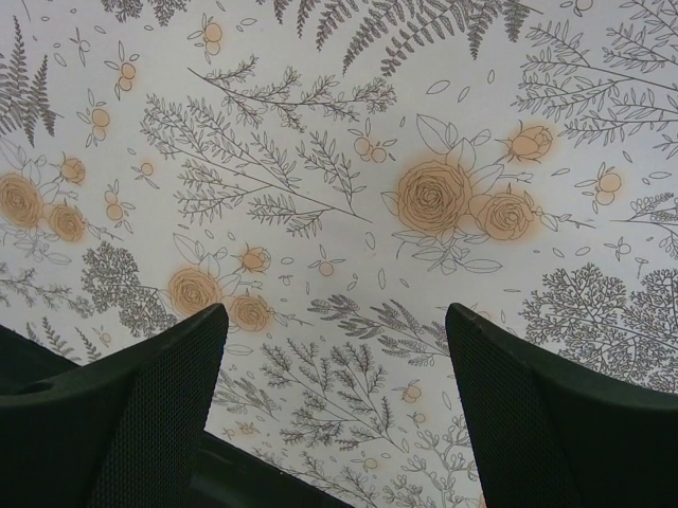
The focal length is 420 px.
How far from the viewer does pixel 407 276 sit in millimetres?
248

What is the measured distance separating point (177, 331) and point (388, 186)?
154 mm

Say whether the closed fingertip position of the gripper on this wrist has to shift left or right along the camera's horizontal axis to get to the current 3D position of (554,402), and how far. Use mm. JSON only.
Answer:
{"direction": "right", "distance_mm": 40}

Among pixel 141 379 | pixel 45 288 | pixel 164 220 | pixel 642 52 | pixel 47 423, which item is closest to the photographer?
pixel 47 423

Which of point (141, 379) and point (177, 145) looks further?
point (177, 145)

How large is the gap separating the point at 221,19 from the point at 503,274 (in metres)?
0.21

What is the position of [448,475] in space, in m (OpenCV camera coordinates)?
(0.075, 0.149, 0.284)

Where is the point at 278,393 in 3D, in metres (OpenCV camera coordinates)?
(-0.044, 0.096, 0.295)

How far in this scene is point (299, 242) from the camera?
25.7 centimetres

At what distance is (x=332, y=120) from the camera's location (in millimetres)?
231

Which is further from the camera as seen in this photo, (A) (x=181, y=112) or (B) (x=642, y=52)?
(A) (x=181, y=112)

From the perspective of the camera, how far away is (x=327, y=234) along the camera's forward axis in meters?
0.25

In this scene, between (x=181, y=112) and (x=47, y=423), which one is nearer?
(x=47, y=423)

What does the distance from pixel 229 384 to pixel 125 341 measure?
0.09 m

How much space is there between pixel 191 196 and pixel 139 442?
0.663 feet

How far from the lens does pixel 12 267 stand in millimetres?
316

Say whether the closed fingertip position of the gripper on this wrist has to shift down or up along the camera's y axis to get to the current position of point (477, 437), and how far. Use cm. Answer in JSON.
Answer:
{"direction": "down", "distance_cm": 3.1}

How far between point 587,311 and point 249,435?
0.806ft

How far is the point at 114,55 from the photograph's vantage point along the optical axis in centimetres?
24.8

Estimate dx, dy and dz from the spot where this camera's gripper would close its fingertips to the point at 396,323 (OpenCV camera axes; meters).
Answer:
(0.037, 0.021, 0.109)

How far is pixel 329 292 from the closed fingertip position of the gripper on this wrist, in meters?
0.11

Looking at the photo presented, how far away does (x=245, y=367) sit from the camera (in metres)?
0.29

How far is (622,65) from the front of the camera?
0.637 ft

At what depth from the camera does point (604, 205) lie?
21.3cm

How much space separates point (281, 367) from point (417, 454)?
11.1 centimetres

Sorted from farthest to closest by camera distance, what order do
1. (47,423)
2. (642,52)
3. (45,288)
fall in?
(45,288) > (642,52) > (47,423)

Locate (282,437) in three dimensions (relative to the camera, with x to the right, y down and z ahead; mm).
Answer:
(-42, 132, 306)
